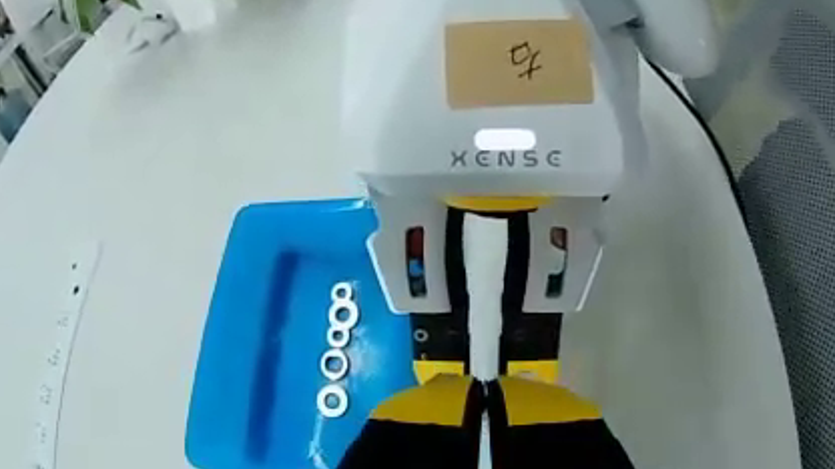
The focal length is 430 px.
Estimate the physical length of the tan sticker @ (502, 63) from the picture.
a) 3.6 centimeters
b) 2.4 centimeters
b
